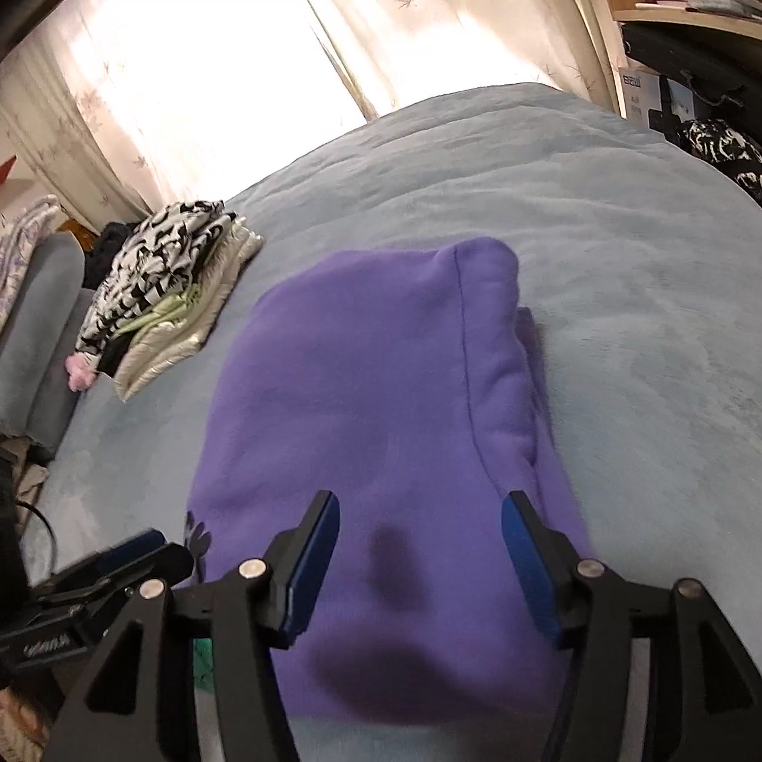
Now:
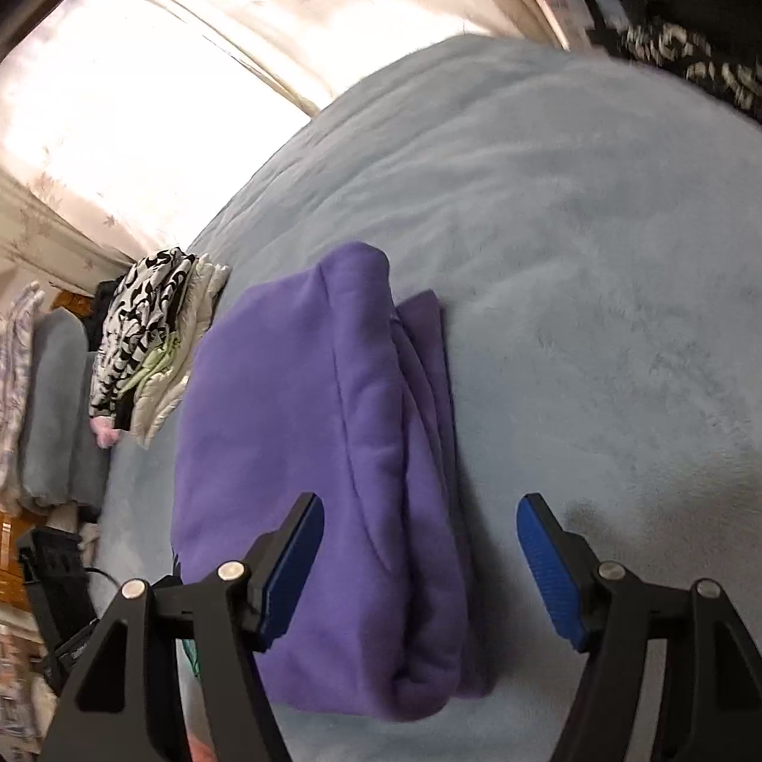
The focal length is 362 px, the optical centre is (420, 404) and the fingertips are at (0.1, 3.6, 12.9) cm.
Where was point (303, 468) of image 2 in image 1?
[411, 447]
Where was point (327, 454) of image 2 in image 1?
[445, 436]
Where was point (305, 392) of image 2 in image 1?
[421, 369]
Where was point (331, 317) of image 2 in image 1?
[462, 302]
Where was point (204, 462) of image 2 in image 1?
[262, 422]
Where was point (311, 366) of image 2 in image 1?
[432, 343]
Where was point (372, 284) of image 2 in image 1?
[514, 282]
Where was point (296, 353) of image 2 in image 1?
[413, 327]
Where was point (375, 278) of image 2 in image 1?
[515, 277]
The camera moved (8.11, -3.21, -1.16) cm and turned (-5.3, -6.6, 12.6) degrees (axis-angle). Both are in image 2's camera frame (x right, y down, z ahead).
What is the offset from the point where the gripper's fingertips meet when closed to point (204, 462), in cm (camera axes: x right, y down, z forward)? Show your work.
Match in image 1: (262, 422)
Lens distortion: too large to triangulate
Estimated depth ≈ 20.3 cm
Right of the camera ≈ -14.0 cm
Down from the camera ≈ 3.8 cm
From the fingertips = (right, down, depth) − fingertips = (-14.0, 3.8, 20.3) − (0.1, 3.6, 12.9) = (-14.1, 0.2, 7.4) cm
Between the fingers? no
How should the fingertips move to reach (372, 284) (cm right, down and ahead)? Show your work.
Match in image 1: (514, 282)
Lens distortion: small
Without the rotation = (514, 282) rotated by (5.3, 6.6, -12.6) degrees = (529, 215)
Disparity in x = 529 − 372 = 157 px
Pixels from centre = 529 − 420 = 109 px
Depth = (focal length × move right − pixels from centre × move ahead) ÷ disparity = (362 × 8.11 − 109 × (-1.16)) ÷ 157 = (2935.82 − (-126.44)) ÷ 157 = 3062.26 ÷ 157 = 19.5 cm
Right of the camera ≈ -2.7 cm
Down from the camera ≈ -6.8 cm
From the fingertips = (right, down, depth) − fingertips = (-2.7, -6.8, 19.5) − (0.1, 3.6, 12.9) = (-2.8, -10.4, 6.6) cm
Between the fingers? no
